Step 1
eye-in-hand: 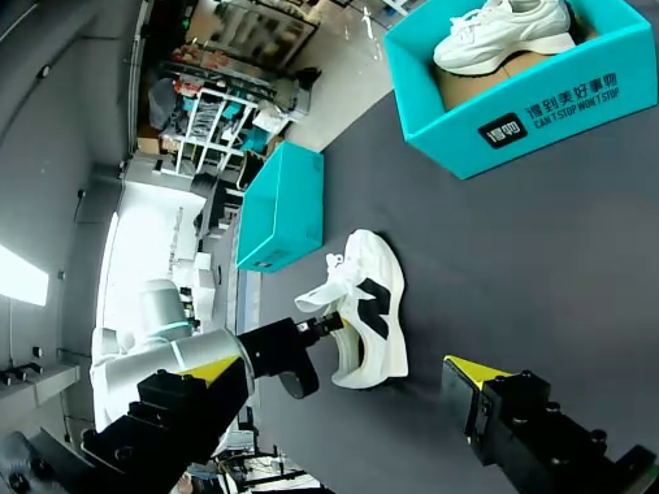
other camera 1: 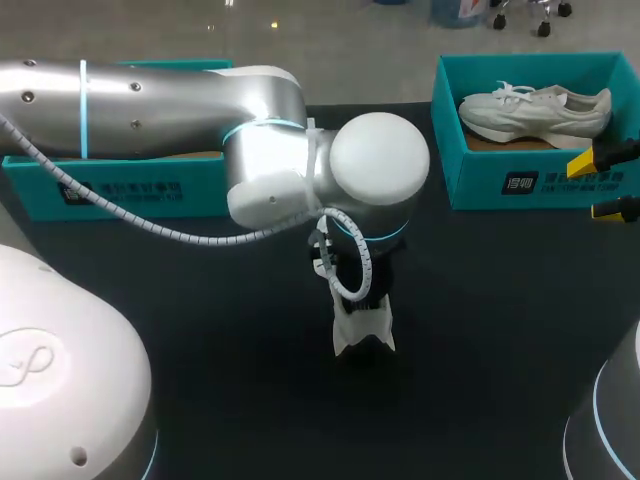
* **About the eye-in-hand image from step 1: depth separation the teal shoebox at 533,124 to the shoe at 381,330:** 6.8 inches
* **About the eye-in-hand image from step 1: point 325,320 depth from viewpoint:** 15.7 inches
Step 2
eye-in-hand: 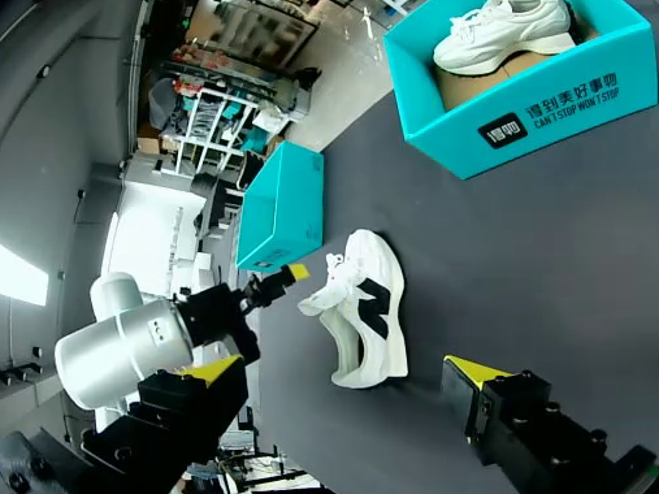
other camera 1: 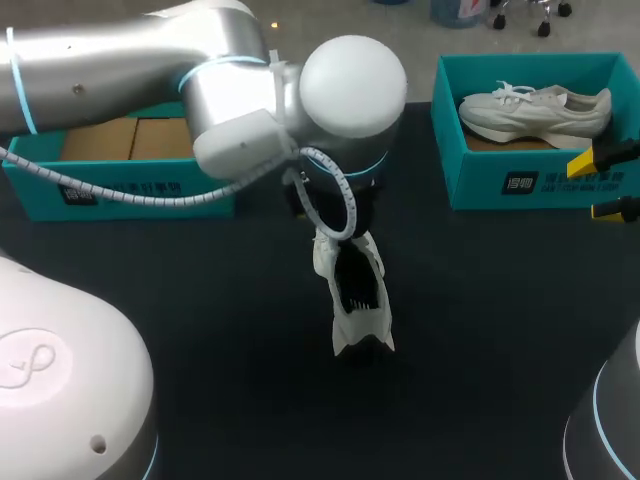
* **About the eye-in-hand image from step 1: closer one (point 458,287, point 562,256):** Point 562,256
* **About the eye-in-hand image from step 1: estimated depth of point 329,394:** 22.9 inches
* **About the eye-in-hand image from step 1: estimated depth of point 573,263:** 8.9 inches
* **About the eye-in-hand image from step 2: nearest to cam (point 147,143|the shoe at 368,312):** The shoe at 368,312
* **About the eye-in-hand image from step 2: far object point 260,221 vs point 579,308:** Point 260,221
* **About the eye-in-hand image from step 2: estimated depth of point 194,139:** 141.6 inches
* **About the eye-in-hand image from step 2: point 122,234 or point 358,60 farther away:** Point 122,234
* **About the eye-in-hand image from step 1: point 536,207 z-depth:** 11.1 inches
